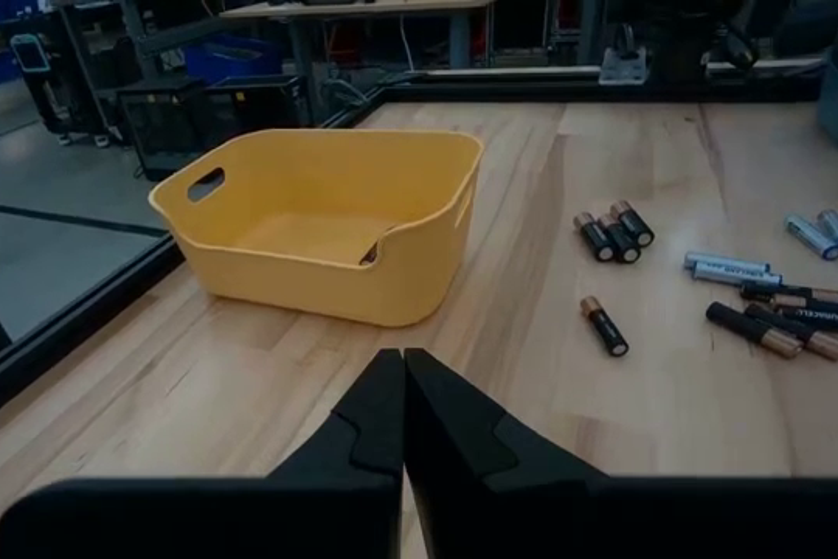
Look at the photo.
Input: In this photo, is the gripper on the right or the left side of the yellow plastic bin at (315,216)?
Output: right
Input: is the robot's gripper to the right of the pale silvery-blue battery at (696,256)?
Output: no
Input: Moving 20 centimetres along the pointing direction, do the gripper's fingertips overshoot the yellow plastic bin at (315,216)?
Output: no
